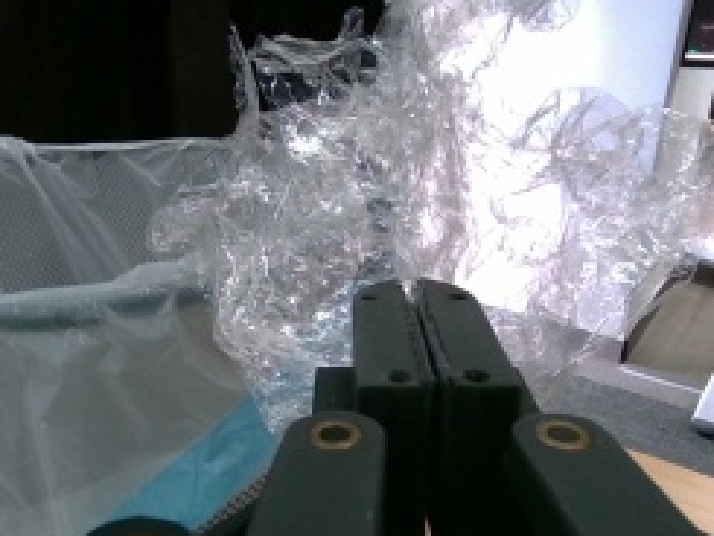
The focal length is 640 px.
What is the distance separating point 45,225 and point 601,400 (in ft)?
5.148

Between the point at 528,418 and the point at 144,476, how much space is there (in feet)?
0.484

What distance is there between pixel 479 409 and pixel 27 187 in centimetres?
35.4

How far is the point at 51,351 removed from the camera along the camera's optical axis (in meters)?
0.182

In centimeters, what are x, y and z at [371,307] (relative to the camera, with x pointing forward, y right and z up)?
(11.0, 0.3, -0.7)

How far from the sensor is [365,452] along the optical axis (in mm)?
68

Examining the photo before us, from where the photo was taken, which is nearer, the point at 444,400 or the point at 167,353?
the point at 444,400

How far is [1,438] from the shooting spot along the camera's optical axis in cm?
18.5

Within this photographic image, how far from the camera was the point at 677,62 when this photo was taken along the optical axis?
1.534m

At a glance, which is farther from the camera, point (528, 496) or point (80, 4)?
point (80, 4)

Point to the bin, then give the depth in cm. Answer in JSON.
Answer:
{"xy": [1, 371], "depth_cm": 18.2}

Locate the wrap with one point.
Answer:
[424, 167]

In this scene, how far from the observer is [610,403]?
1640 millimetres

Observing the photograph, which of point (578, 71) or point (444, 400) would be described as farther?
point (578, 71)

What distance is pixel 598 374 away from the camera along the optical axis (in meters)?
1.759

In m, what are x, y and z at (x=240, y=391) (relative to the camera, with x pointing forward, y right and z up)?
(0.206, -0.038, -0.041)

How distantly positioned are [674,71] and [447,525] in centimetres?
171.7

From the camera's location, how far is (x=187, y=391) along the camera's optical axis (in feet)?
0.642

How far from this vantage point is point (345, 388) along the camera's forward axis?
9.1cm
